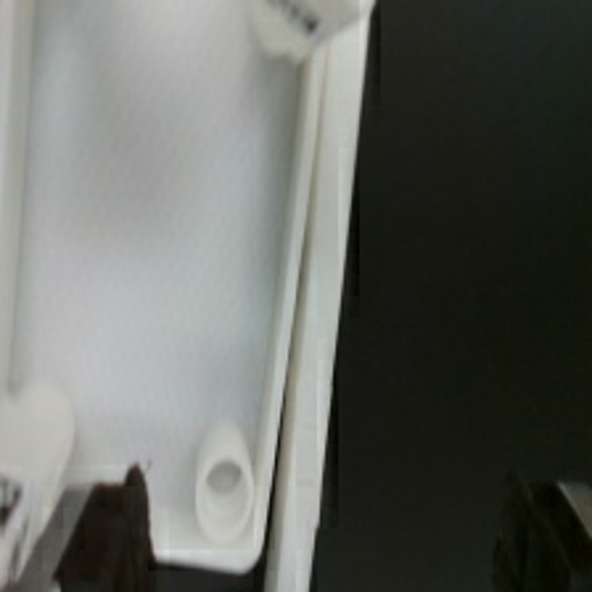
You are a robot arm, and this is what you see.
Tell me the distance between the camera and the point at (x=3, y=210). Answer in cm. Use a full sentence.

The distance between the lens and the point at (x=3, y=210) is 21.6 cm.

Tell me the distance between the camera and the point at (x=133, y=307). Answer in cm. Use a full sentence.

The distance between the lens and the point at (x=133, y=307) is 24.1 cm.

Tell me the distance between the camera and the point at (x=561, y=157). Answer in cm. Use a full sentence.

The distance between the lens and the point at (x=561, y=157) is 29.4 cm.

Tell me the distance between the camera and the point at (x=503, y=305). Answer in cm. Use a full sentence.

The distance between the lens and the point at (x=503, y=305) is 29.8 cm.

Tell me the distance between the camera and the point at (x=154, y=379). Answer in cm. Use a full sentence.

The distance between the lens and the point at (x=154, y=379) is 24.8 cm.

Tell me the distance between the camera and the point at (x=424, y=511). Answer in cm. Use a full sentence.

The distance between the lens and the point at (x=424, y=511) is 30.3 cm.

